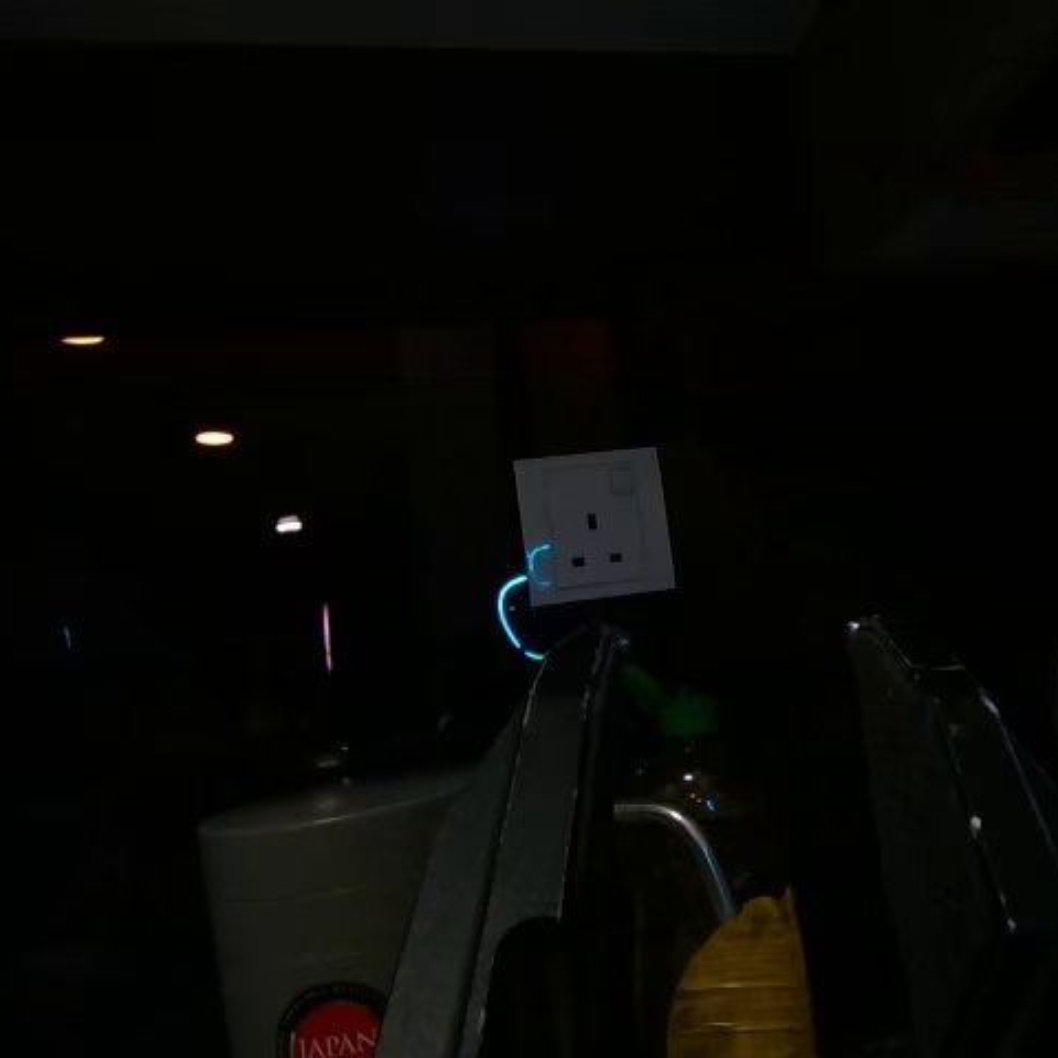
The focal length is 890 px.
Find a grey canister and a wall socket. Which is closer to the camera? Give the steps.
Grey canister: at (311, 876), depth ≈ 34.0 cm
Wall socket: at (591, 508), depth ≈ 51.6 cm
Compare the depths: 34.0 < 51.6
Closer to the camera: grey canister
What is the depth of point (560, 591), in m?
0.508
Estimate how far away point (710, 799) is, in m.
0.429
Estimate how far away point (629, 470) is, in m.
0.524
